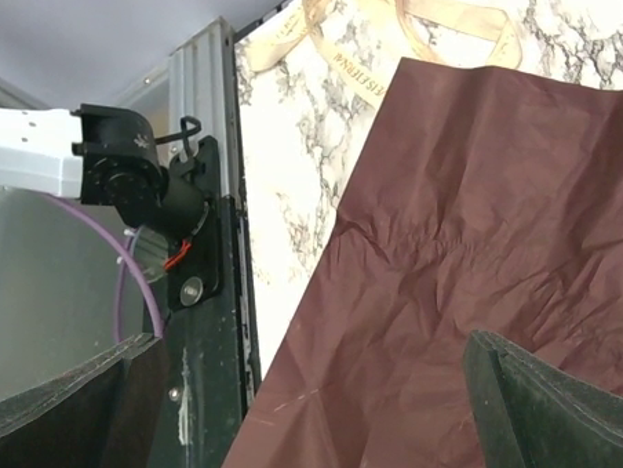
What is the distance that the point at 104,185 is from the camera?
0.48 m

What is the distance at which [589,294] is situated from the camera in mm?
324

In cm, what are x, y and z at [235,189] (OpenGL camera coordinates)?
(-7.9, 4.5, -57.5)

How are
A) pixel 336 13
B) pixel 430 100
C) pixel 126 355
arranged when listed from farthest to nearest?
pixel 336 13, pixel 430 100, pixel 126 355

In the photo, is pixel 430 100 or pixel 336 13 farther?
pixel 336 13

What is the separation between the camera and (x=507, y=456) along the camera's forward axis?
0.11 m

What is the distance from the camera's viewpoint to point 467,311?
0.37 m

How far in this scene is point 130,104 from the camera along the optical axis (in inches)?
30.78

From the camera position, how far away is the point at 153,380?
0.444 ft

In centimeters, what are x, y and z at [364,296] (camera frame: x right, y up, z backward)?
(4.1, -4.9, -41.8)

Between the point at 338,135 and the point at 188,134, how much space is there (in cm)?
17.5

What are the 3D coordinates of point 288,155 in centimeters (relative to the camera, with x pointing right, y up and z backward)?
(-2.2, 7.7, -54.8)

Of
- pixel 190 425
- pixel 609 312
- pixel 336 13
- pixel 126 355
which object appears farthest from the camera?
pixel 336 13

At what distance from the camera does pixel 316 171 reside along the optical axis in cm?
51.6

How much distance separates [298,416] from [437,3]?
38.8 centimetres

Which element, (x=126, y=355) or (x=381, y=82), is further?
(x=381, y=82)

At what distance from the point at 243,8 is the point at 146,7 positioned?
120 mm

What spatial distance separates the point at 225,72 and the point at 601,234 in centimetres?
49.0

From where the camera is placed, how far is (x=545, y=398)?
3.52 inches

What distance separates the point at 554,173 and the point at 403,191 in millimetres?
111

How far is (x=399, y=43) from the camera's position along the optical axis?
1.699 ft

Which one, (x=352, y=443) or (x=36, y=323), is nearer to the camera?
(x=352, y=443)

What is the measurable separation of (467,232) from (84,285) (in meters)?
0.49
